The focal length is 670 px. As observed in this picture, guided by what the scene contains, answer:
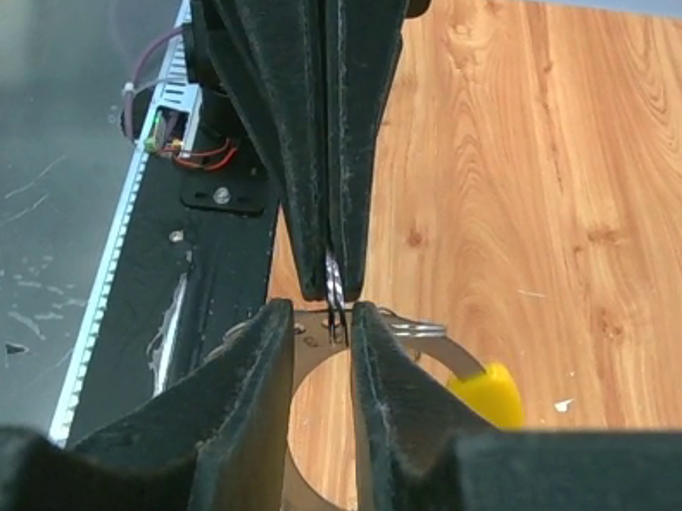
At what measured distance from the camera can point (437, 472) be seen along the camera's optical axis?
0.037m

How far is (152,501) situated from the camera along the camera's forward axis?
0.046 metres

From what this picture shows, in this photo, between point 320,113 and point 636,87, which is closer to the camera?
point 320,113

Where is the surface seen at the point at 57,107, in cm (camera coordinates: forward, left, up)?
(60.3, 25.6, 13.4)

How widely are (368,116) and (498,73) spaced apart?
597 mm

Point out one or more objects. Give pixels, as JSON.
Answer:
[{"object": "keyring", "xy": [425, 334]}, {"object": "yellow-headed key", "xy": [494, 392]}]

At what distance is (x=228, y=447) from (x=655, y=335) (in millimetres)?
537

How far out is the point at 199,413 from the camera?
85mm

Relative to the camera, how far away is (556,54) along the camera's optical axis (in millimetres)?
710

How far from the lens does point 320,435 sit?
47.1 centimetres

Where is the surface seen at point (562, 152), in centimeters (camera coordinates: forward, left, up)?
(63.3, -21.1, 9.8)

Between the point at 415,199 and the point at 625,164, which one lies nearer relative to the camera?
the point at 415,199

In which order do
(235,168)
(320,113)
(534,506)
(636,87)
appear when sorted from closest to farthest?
(534,506) < (320,113) < (235,168) < (636,87)

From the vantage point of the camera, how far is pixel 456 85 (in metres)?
0.669

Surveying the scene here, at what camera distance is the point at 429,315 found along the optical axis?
20.82 inches

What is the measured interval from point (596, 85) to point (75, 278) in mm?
537

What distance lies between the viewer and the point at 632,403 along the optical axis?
1.652ft
